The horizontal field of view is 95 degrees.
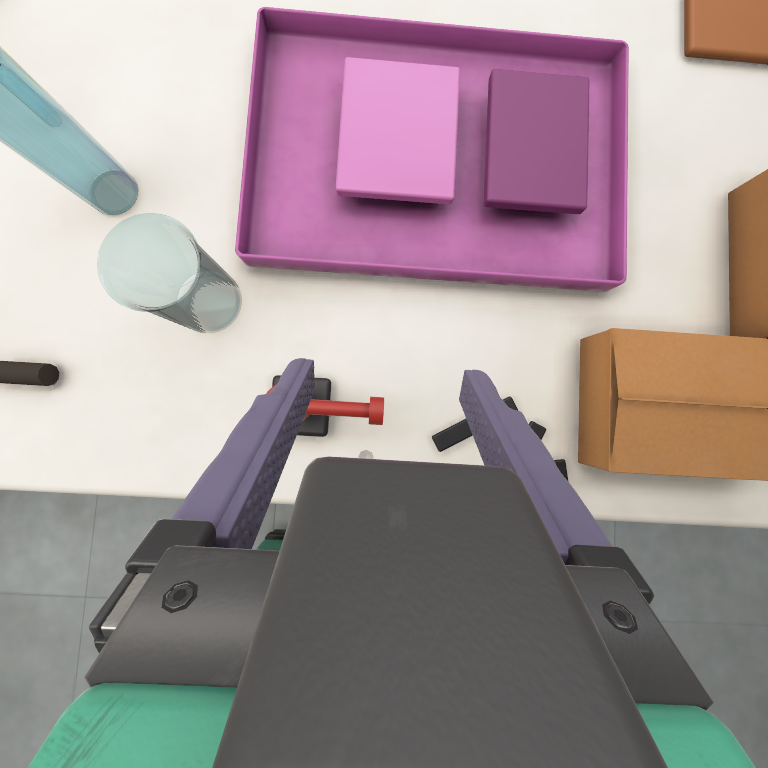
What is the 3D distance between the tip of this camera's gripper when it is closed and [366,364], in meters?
0.296

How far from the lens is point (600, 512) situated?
46.0cm

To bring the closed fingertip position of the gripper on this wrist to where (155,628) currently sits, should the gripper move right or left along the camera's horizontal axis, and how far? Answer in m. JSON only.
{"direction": "left", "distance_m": 0.034}

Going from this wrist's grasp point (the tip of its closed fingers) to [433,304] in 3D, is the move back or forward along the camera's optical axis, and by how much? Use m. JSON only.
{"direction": "forward", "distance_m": 0.303}

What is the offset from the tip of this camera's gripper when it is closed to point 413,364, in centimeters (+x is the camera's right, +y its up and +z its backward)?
(3.7, 2.4, -29.7)

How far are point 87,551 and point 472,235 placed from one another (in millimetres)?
1523

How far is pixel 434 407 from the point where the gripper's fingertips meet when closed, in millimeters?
302

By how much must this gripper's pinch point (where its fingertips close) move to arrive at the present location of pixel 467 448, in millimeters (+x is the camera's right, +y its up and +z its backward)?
(108, -87, -291)

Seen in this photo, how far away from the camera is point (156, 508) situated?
1188mm

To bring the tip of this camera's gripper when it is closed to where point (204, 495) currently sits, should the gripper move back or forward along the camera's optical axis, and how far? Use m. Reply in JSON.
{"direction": "back", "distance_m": 0.086}

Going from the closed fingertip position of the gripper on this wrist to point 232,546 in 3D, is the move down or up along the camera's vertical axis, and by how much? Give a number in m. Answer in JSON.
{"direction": "down", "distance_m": 0.038}

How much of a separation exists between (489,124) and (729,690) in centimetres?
192.0

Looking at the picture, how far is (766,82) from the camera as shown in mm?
513

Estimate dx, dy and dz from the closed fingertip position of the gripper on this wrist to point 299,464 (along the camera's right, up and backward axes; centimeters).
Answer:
(-11.2, -10.6, -28.2)

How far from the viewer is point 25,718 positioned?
3.700ft

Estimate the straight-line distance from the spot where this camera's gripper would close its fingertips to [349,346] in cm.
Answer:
30.3

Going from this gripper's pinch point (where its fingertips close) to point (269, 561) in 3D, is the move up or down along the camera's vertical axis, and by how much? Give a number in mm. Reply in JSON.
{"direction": "down", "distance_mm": 32}

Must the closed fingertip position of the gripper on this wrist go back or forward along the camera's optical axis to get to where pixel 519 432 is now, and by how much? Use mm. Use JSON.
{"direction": "back", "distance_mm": 51}

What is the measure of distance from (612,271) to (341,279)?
366mm

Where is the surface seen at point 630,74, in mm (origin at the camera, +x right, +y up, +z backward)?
(359, 450, -506)
